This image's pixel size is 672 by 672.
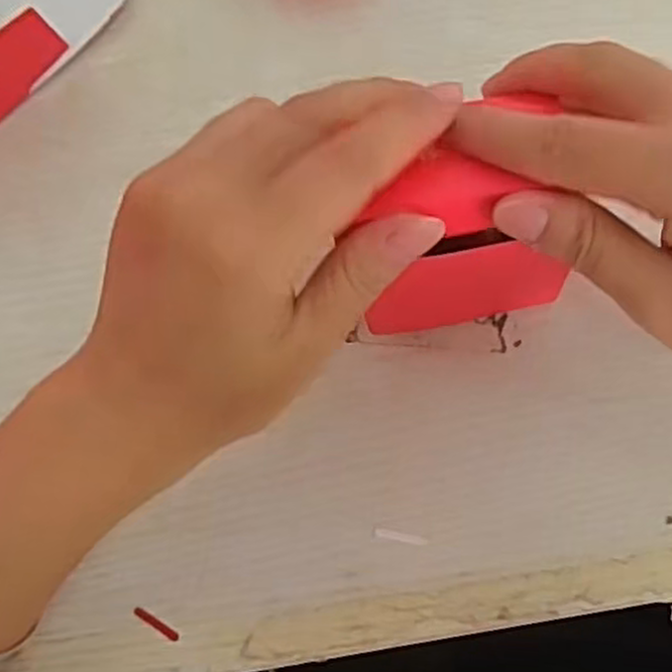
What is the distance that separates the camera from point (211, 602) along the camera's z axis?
0.924 feet

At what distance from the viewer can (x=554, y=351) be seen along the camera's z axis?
0.903 ft

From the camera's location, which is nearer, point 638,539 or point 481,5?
point 638,539

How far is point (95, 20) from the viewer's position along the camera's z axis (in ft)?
1.102

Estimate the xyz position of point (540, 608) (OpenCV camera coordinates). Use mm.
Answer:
(75, 98, 258)

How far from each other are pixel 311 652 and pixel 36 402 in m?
0.126

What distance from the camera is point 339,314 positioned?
0.691 feet

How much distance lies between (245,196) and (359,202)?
0.091 ft

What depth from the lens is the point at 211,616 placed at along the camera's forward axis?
11.03 inches

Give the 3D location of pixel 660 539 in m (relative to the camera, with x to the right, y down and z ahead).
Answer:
(0.118, 0.074, 0.255)

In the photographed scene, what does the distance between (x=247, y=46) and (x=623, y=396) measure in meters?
0.210

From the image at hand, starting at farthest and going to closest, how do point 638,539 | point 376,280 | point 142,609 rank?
point 142,609, point 638,539, point 376,280

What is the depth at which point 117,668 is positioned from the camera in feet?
0.920

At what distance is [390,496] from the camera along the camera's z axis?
279mm

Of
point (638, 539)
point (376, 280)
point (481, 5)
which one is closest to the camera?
point (376, 280)

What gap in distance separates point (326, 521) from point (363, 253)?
0.394ft

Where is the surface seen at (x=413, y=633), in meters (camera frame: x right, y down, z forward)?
(0.029, 0.108, 0.264)

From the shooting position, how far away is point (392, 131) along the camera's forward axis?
19.8 cm

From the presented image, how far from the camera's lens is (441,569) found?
0.268 meters

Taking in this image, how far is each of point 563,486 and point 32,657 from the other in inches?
7.99

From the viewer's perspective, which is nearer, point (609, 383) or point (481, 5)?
point (609, 383)

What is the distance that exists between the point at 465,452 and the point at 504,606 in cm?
5.7

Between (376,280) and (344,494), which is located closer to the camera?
(376,280)
